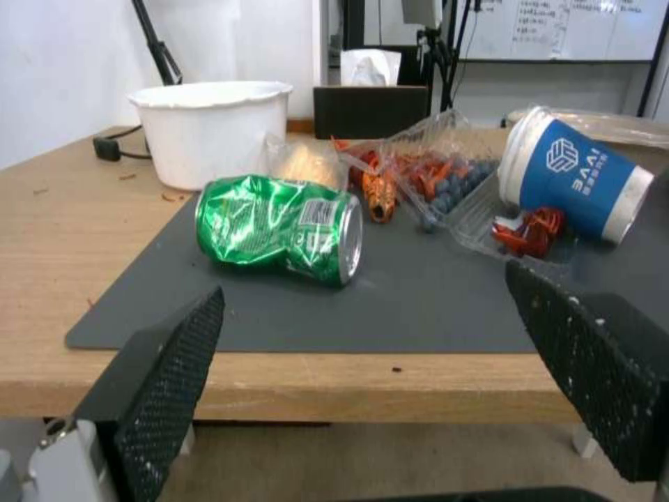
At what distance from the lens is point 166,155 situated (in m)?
0.44

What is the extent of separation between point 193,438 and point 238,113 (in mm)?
964

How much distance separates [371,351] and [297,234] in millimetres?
93

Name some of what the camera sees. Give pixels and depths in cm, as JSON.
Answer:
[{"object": "crushed green can", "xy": [279, 227], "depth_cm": 28.9}, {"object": "blue paper cup", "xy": [574, 178], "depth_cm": 33.0}]

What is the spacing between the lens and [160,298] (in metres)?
0.28

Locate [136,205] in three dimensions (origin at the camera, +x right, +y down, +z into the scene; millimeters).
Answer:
(-249, -48, 430)

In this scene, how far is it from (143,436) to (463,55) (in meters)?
2.67

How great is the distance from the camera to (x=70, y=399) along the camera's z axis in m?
0.21

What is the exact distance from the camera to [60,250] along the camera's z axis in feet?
1.12

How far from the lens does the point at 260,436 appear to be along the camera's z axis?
1.11m

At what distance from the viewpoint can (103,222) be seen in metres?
0.40

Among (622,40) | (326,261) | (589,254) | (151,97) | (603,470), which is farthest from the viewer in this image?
(622,40)

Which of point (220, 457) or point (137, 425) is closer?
point (137, 425)

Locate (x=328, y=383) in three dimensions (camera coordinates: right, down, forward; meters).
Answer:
(-0.002, 0.059, 0.207)

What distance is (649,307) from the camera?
258mm

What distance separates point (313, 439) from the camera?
1.10 meters

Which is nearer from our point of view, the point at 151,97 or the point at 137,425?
the point at 137,425

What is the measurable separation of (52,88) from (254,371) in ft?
2.90
